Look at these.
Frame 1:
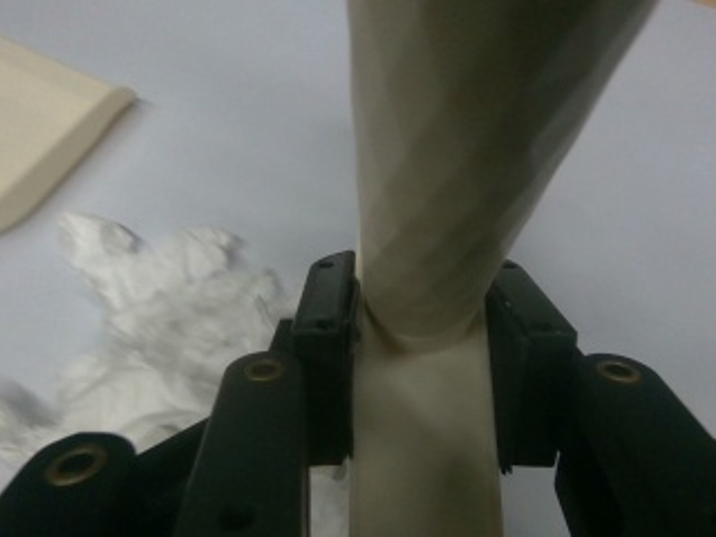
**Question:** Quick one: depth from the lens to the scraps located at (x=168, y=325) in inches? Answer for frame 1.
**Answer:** About 7.3 inches.

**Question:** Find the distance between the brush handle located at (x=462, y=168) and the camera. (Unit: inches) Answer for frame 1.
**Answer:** About 1.9 inches.

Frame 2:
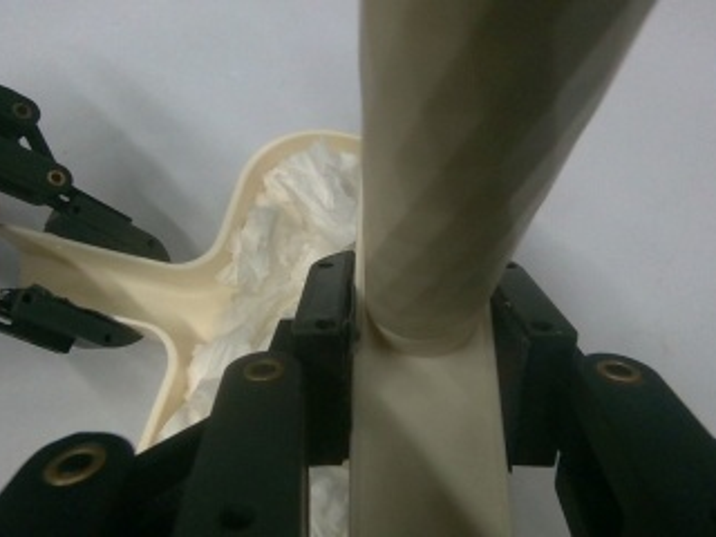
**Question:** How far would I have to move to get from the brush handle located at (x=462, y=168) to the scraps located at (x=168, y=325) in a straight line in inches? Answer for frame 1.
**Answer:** About 6.4 inches.

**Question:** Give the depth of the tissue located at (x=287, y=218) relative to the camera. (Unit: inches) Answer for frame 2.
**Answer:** About 6.9 inches.

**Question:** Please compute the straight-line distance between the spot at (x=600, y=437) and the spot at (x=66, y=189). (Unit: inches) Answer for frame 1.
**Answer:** About 9.0 inches.

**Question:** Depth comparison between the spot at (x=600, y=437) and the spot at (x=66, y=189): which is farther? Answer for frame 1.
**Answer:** The spot at (x=66, y=189).

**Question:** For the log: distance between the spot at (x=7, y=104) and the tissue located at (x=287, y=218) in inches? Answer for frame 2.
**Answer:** About 3.7 inches.

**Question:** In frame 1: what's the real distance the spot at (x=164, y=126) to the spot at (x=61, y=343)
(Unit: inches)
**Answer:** About 4.2 inches.

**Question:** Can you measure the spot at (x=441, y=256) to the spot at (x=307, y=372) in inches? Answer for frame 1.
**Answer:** About 1.2 inches.

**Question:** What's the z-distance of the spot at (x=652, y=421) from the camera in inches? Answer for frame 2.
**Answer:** About 2.3 inches.

